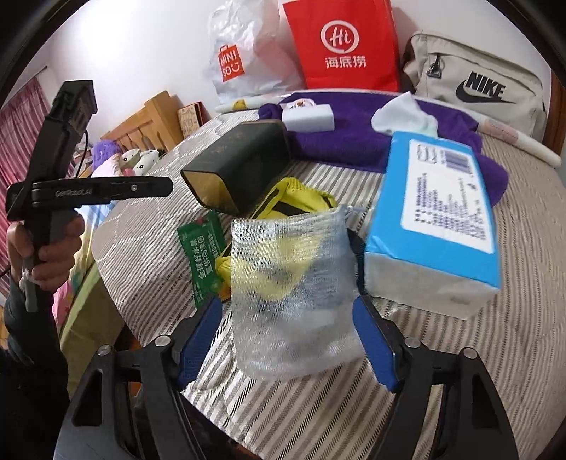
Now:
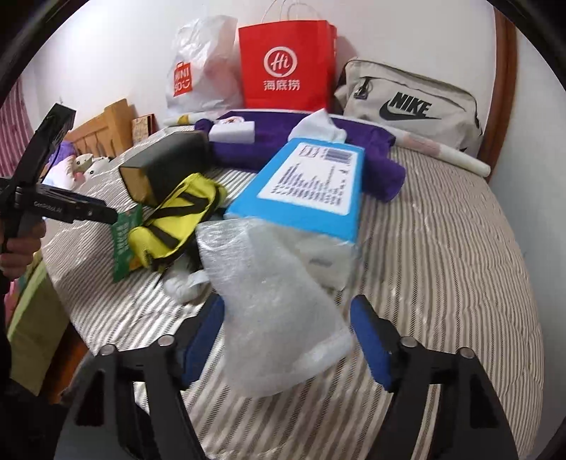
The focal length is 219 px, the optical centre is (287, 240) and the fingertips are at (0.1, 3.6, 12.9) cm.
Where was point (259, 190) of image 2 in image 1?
[400, 216]
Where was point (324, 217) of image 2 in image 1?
[475, 257]
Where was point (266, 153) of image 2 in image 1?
[356, 143]
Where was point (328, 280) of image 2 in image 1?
[457, 312]
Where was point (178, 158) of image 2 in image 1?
[255, 156]
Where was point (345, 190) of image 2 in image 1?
[483, 215]
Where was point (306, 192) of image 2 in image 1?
[450, 221]
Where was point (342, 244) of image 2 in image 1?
[492, 290]
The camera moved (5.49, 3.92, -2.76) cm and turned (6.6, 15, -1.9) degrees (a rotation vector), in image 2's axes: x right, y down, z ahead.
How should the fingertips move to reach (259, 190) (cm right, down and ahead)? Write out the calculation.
Same point in image 1: (400, 216)
Lens distortion: too large to triangulate
Estimated depth: about 15.9 cm
Right of the camera = (x - centre x) * depth / focal length = (259 - 287) * 15.9 / 219 = -2.0 cm
Down from the camera = (y - centre y) * depth / focal length = (190 - 240) * 15.9 / 219 = -3.6 cm
From the fingertips = (right, down, depth) - fingertips = (-2.0, -3.6, 15.9) - (0.1, 3.6, 12.9) = (-2.1, -7.2, 3.0) cm
Between the fingers? no
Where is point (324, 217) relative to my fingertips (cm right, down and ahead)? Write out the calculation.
Same point in image 1: (475, 257)
Lens distortion: too large to triangulate
Estimated depth: about 13.8 cm
Right of the camera = (x - centre x) * depth / focal length = (324 - 287) * 13.8 / 219 = 2.3 cm
Down from the camera = (y - centre y) * depth / focal length = (217 - 240) * 13.8 / 219 = -1.4 cm
From the fingertips = (right, down, depth) - fingertips = (2.3, -1.4, 13.8) - (0.1, 3.6, 12.9) = (2.2, -5.0, 0.9) cm
Between the fingers? no
